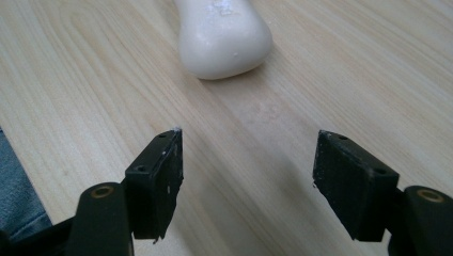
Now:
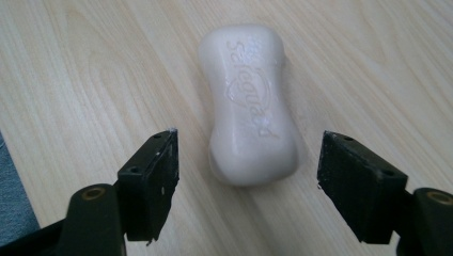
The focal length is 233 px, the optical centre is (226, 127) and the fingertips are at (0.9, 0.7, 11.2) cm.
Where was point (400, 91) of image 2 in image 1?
out of view
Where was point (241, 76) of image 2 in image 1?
out of view
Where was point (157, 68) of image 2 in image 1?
[125, 7]
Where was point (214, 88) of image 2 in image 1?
out of view
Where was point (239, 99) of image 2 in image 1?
out of view
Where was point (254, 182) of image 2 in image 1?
[222, 68]
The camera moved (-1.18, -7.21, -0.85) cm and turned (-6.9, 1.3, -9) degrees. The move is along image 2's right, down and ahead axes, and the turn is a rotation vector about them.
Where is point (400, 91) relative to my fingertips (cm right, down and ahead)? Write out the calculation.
Match in image 1: out of view, so can't triangulate
Depth by eye: about 15.3 cm
Right of the camera: about 11.6 cm
Down from the camera: about -2.4 cm
Offset = (right, down, depth) - fingertips = (11.6, -2.4, 15.3) - (0.9, 0.7, 11.2) = (10.7, -3.1, 4.1) cm
Would closing now pinch that exact spot? no
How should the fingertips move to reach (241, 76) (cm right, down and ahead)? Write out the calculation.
Match in image 1: out of view, so can't triangulate
Depth by eye: about 12.2 cm
Right of the camera = (x - centre x) * depth / focal length = (241 - 226) * 12.2 / 233 = 0.8 cm
Down from the camera = (y - centre y) * depth / focal length = (76 - 127) * 12.2 / 233 = -2.7 cm
Offset = (right, down, depth) - fingertips = (0.8, -2.7, 12.2) - (0.9, 0.7, 11.2) = (-0.1, -3.4, 1.0) cm
Would closing now pinch that exact spot? no
